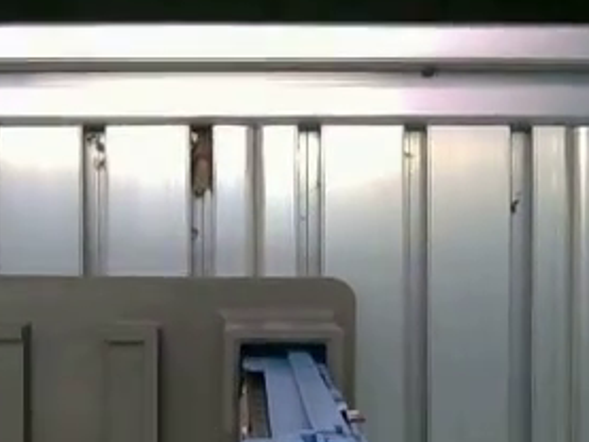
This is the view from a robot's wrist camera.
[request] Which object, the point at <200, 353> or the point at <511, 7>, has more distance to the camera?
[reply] the point at <511, 7>
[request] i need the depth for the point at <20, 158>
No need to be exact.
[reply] 31 cm
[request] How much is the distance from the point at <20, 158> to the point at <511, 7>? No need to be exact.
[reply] 99 cm
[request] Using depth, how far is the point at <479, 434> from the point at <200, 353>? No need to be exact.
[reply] 11 cm
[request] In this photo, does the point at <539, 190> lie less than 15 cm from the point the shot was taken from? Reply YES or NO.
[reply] NO
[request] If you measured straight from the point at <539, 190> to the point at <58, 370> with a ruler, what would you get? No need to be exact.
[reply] 19 cm
